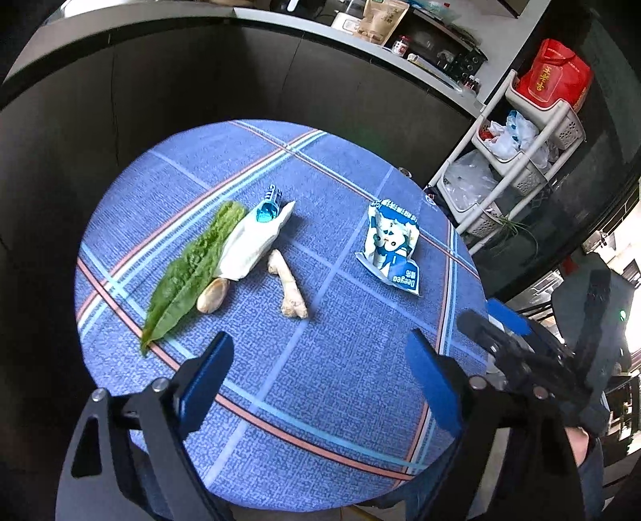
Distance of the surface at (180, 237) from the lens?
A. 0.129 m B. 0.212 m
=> B
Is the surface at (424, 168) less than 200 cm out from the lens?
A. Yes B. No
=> A
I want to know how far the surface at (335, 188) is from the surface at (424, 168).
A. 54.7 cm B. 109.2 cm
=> B
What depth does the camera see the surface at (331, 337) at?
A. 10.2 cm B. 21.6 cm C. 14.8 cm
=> B
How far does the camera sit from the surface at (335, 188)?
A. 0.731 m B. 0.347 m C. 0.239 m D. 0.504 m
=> B
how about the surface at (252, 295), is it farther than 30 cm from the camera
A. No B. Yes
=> A
